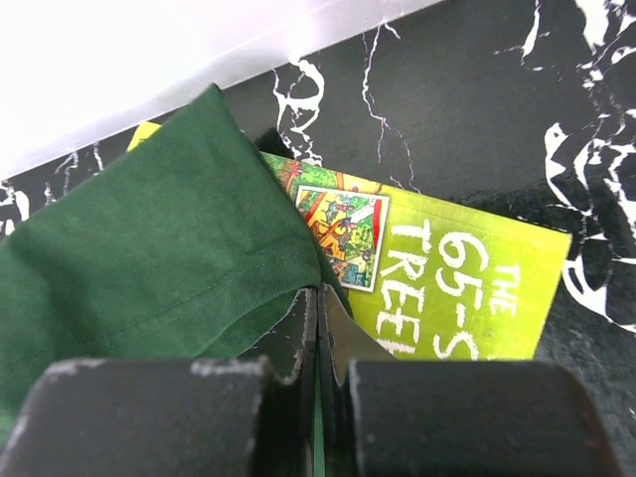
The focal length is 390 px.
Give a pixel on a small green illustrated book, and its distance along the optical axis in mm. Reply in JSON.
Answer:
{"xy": [457, 288], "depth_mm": 144}

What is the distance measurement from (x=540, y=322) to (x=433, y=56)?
121 millimetres

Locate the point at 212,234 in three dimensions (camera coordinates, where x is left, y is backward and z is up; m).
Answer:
(0.046, -0.164, 0.004)

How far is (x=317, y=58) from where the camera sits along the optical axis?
190 millimetres

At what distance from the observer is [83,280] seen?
17.8 cm

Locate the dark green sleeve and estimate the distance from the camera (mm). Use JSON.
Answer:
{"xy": [149, 238], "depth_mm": 172}

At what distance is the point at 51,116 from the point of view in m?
0.196

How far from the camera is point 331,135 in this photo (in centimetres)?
18.7

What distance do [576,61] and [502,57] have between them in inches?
1.12

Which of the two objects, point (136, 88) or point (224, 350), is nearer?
point (224, 350)

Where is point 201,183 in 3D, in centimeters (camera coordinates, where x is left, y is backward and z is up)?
(5.2, -16.6, 2.5)

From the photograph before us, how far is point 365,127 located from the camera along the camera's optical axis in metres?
0.182

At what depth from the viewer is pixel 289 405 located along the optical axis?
46 millimetres

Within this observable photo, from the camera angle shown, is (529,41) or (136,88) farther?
(136,88)

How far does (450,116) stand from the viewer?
0.171 meters

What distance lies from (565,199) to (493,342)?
6.7cm

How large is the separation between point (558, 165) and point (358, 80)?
0.312 ft

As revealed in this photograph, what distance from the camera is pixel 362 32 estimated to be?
0.604 ft

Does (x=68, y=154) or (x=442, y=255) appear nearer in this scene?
(x=442, y=255)
